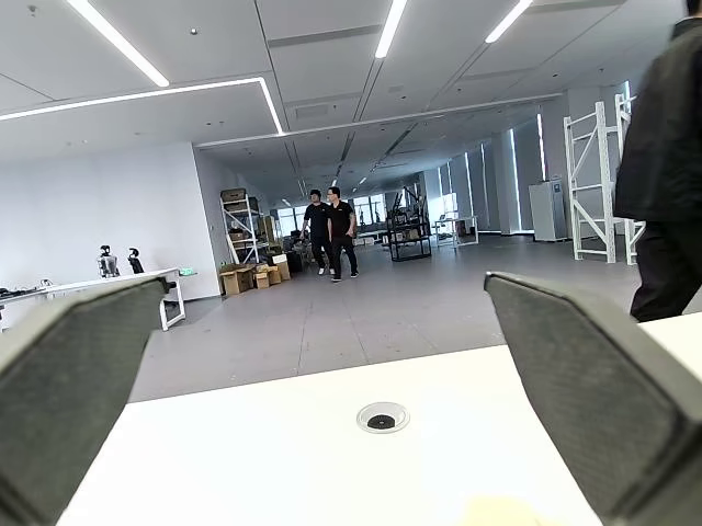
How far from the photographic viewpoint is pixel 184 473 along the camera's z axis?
14.18 inches

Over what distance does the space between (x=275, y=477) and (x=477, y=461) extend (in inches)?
7.90

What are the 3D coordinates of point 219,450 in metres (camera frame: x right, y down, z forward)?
(-0.155, 0.206, 0.397)

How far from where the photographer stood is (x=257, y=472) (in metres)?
0.348

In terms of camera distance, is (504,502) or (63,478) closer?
(63,478)

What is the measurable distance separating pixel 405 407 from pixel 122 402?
1.342ft

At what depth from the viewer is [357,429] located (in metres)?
0.405

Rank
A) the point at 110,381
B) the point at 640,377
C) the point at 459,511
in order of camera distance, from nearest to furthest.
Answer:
the point at 640,377, the point at 110,381, the point at 459,511

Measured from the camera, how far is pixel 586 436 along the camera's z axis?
6.4 cm

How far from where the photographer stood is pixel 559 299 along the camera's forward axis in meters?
0.067

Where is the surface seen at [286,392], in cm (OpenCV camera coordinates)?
(-10.1, 18.2, 52.6)

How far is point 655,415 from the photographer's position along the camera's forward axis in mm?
49

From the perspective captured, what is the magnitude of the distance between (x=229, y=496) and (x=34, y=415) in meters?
0.325

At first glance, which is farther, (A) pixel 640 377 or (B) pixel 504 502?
(B) pixel 504 502

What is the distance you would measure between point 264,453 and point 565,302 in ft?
1.301

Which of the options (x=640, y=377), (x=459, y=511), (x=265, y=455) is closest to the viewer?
(x=640, y=377)

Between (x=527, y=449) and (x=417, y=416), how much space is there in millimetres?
125

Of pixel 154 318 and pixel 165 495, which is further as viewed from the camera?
pixel 165 495

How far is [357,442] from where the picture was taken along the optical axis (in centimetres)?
37.9

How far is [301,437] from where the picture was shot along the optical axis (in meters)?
0.403

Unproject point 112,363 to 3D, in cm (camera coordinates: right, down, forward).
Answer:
(-5.3, 1.9, 7.5)

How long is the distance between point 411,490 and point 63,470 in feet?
0.988

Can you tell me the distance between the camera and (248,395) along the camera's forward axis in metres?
0.542
